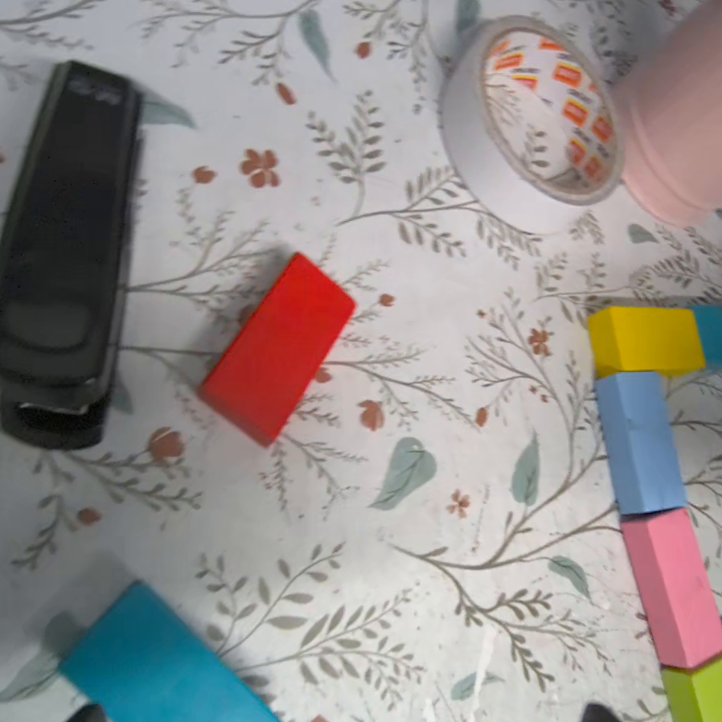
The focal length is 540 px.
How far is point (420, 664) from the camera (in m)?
0.198
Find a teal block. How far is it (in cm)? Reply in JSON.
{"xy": [178, 703], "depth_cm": 15.2}
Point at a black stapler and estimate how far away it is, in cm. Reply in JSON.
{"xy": [61, 260], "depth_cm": 13.3}
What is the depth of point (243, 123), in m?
0.214
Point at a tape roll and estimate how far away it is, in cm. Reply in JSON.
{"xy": [527, 113], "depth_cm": 28.2}
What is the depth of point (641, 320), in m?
0.263
